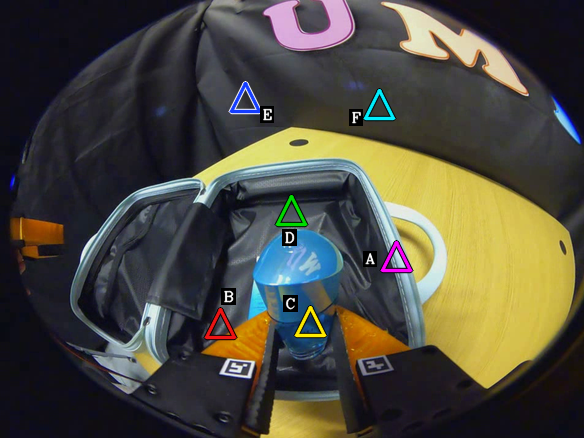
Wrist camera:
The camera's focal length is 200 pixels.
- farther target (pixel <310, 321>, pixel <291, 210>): pixel <291, 210>
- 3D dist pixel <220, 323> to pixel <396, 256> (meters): 0.195
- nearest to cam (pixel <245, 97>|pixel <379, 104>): pixel <379, 104>
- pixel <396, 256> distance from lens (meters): 0.154
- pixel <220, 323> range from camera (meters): 0.175
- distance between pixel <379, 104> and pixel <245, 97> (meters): 0.502
